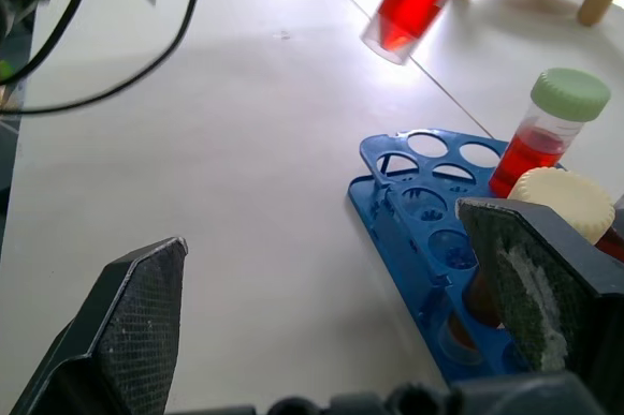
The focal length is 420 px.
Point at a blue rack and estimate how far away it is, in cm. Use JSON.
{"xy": [420, 222], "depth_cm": 24.7}
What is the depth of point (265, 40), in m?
0.474
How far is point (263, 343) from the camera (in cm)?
23.5
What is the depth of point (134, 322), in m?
0.072
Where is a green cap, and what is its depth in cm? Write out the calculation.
Location: (572, 95)
Opposite edges: (538, 78), (601, 110)
Apparent size = sqrt((601 - 538)**2 + (110 - 78)**2) = 71 px
True size ~ 3.3 cm
Depth = focal length * true size / apparent size = 420 * 3.3 / 71 = 19.5 cm
